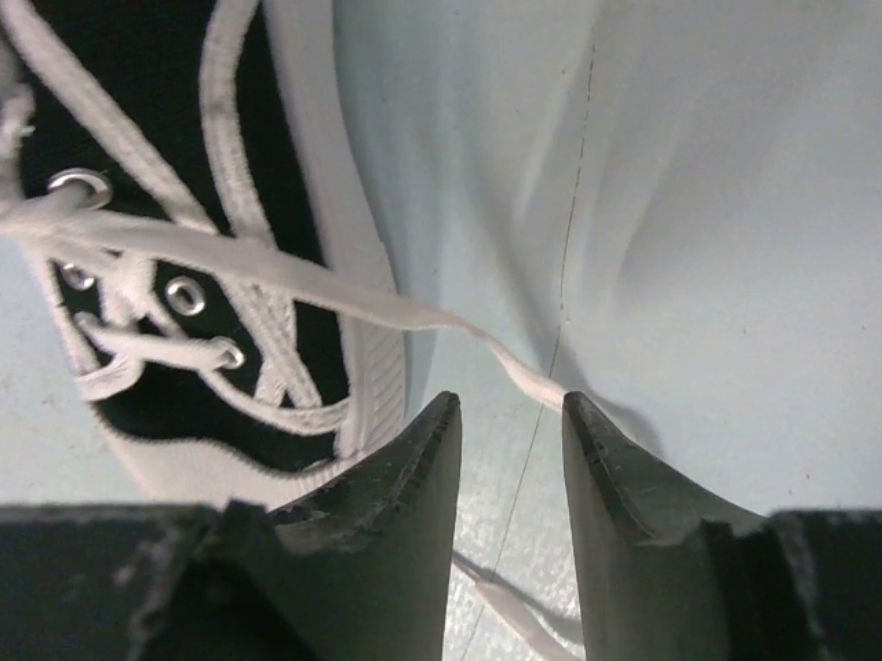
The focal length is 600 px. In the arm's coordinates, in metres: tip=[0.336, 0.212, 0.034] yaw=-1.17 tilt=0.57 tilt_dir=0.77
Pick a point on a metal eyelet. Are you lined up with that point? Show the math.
Metal eyelet: pixel (70, 178)
Spot straight below the gripper: (530, 361)
Offset right in the image ≈ -0.068 m
Offset up in the image ≈ 0.059 m
Image right, in the arm's axes = (cos(yaw), sin(yaw)) = (cos(-1.17), sin(-1.17)) = (0.390, -0.921)
Image up, in the arm's axes = (-sin(yaw), cos(yaw)) = (0.921, 0.390)
Move = offset right * image right + offset up * image up = -0.068 * (0.390, -0.921) + 0.059 * (0.921, 0.390) = (0.028, 0.086) m
Goal = tip + move = (0.336, 0.212) + (0.028, 0.086) = (0.364, 0.298) m
Length of the move = sqrt(0.028^2 + 0.086^2) = 0.090 m
Lined up (within 0.02 m)? 0.090 >= 0.02, so no
